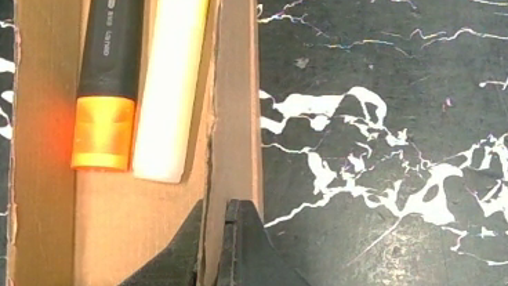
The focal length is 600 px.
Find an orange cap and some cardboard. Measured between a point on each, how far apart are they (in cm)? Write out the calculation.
Orange cap: pixel (105, 115), depth ≈ 27.2 cm
Cardboard: pixel (97, 220), depth ≈ 27.9 cm
Gap across the image ≈ 4.9 cm
Depth gap = 27.9 - 27.2 = 0.7 cm
Distance = √(gap across the image² + depth gap²) = √(4.9² + 0.7²) = 4.9 cm
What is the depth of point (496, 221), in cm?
26.3
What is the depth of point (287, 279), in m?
0.092
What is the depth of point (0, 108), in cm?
29.8
